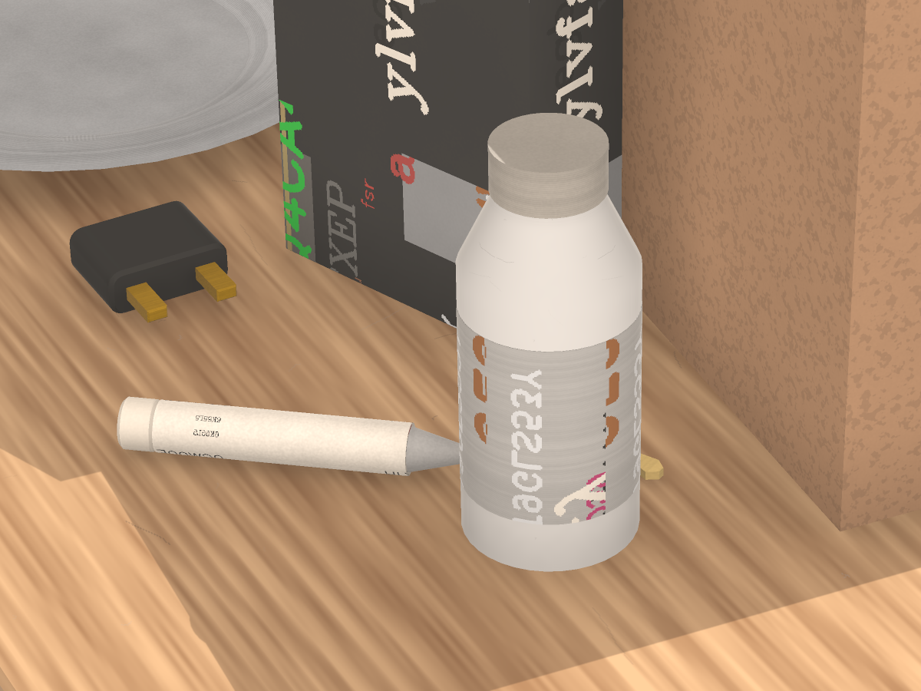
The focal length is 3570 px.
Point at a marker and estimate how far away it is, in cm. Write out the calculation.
Location: (281, 437)
Endpoints: (117, 421), (459, 453)
Apparent size = √((459 − 117)² + (453 − 421)²) = 343 px
Real size ≈ 9.4 cm
Distance from the camera = focal length × real size ÷ apparent size = 3570 × 9.4 ÷ 343 = 97.8 cm
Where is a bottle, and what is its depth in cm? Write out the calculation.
Location: (549, 353)
Endpoints: (549, 113), (549, 570)
Apparent size = 570 − 113 = 457 px
Real size ≈ 12.1 cm
Distance from the camera = focal length × real size ÷ apparent size = 3570 × 12.1 ÷ 457 = 94.5 cm
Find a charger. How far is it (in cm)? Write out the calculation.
Location: (151, 259)
Endpoints: (88, 282), (222, 244)
Apparent size = √((222 − 88)² + (282 − 244)²) = 139 px
Real size ≈ 4.0 cm
Distance from the camera = focal length × real size ÷ apparent size = 3570 × 4.0 ÷ 139 = 102.7 cm
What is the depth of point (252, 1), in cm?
118.1
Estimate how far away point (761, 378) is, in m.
0.962
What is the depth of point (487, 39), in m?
0.961
